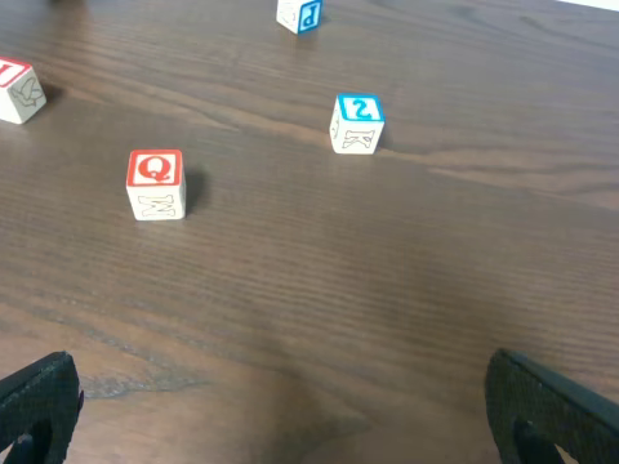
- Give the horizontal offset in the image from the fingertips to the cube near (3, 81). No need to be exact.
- 184 millimetres left.
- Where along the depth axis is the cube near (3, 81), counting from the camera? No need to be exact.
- Around 277 millimetres.
